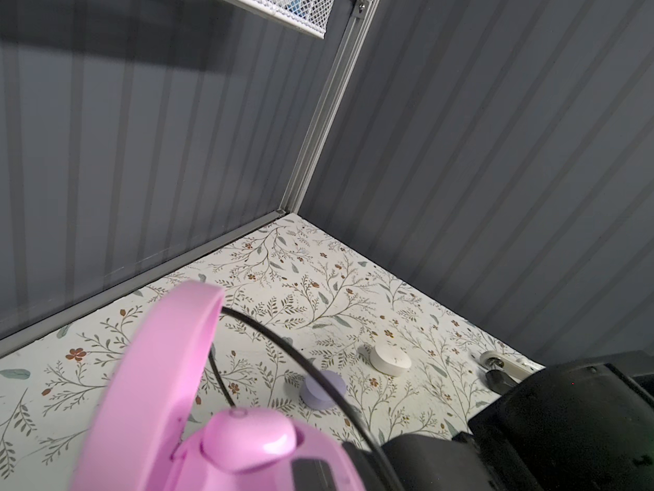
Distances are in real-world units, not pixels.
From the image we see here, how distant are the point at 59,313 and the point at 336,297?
0.448 meters

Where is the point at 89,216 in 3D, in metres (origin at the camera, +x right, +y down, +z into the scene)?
(-0.282, -0.032, 0.373)

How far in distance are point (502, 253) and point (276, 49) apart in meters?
0.579

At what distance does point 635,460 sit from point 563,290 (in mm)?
716

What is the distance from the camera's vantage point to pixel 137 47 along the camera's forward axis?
33.8 cm

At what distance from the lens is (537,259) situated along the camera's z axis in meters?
0.784

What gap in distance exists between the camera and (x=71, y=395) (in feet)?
1.007

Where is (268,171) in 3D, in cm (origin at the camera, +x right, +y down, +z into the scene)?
(-13.0, -14.8, 75.4)

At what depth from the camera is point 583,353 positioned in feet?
2.632

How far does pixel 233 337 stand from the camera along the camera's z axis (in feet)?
1.544

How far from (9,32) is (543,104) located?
77.8cm

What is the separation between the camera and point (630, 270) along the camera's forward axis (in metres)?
0.739

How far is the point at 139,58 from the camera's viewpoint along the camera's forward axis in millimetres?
345

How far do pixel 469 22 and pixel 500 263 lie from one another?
0.435 metres

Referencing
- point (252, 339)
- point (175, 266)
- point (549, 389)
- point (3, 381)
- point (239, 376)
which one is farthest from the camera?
point (175, 266)

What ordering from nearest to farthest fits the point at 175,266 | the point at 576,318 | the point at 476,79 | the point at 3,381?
1. the point at 3,381
2. the point at 175,266
3. the point at 476,79
4. the point at 576,318

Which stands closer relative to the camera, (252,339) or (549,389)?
(549,389)

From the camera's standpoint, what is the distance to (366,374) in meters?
0.534

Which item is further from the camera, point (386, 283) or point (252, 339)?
point (386, 283)

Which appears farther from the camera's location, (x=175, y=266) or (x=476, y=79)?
(x=476, y=79)

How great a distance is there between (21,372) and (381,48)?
0.800 m

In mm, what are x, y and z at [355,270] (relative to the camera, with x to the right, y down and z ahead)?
(53, 51, 781)

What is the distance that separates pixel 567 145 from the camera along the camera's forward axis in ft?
2.358
